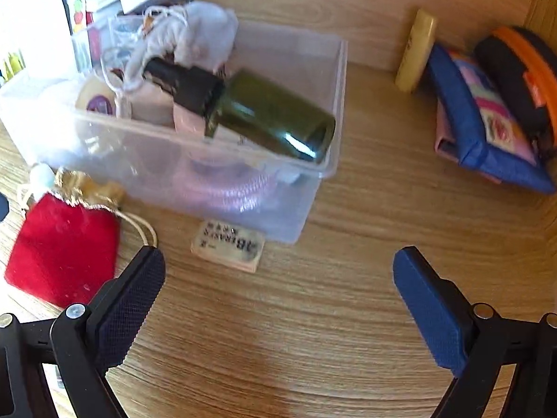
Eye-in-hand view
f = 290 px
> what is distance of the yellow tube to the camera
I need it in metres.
0.272
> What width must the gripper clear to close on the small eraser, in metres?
0.024
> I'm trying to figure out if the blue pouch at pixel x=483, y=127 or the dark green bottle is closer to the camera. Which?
dark green bottle
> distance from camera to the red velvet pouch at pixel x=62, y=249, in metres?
0.136
